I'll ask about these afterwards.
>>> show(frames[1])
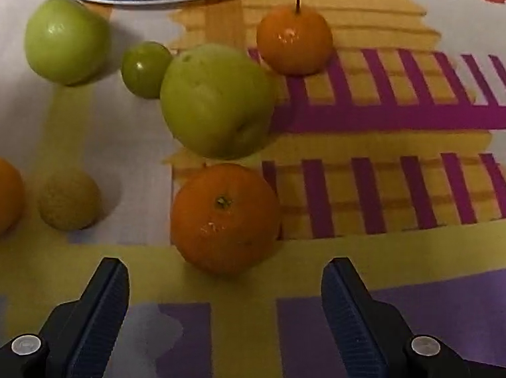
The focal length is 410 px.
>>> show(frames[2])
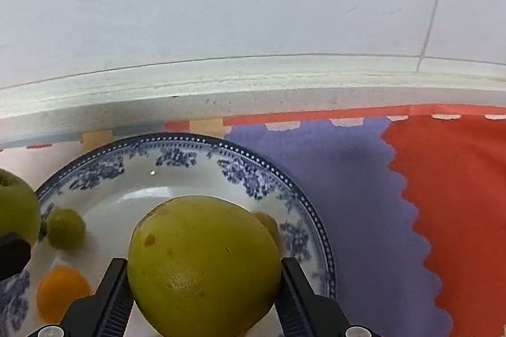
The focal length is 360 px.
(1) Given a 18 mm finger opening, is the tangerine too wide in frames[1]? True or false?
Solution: true
